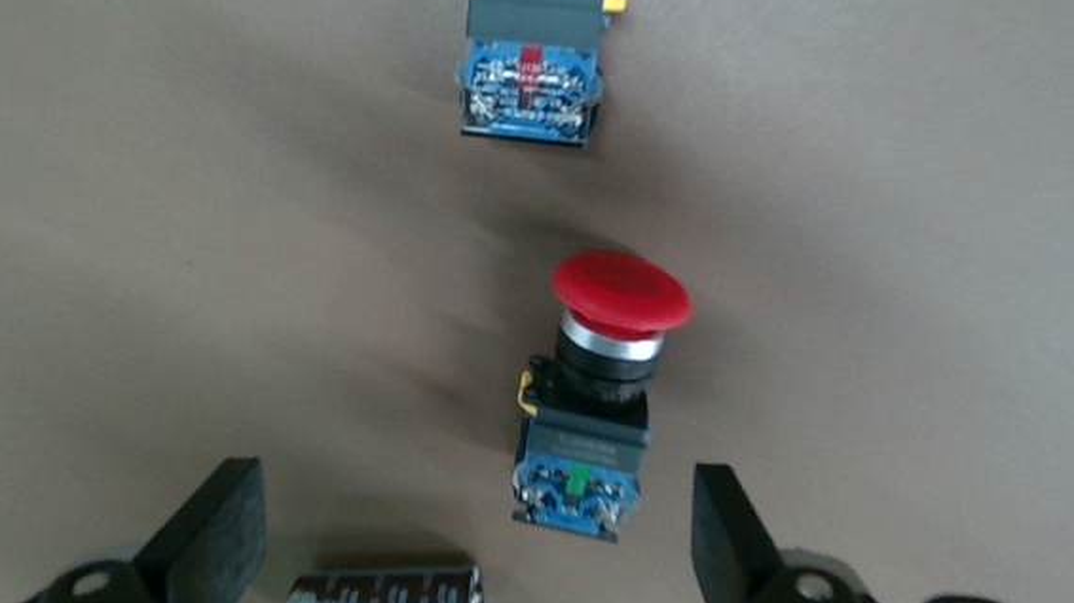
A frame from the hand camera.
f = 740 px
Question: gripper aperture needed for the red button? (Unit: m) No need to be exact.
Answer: 0.04 m

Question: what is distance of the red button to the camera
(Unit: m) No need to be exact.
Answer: 0.19 m

